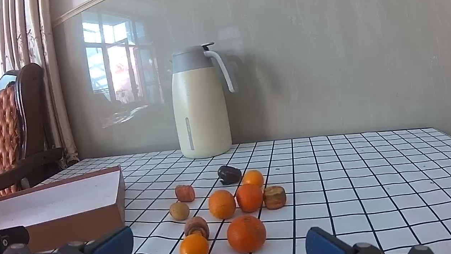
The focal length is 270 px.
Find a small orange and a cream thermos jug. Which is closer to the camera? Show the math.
Small orange: at (245, 231), depth ≈ 27.2 cm
Cream thermos jug: at (200, 109), depth ≈ 61.8 cm
Compare the depths: 27.2 < 61.8
Answer: small orange
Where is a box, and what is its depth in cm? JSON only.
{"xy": [43, 210], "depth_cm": 47.0}
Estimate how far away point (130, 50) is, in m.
0.76
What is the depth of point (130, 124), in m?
0.84
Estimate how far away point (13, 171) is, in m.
0.63
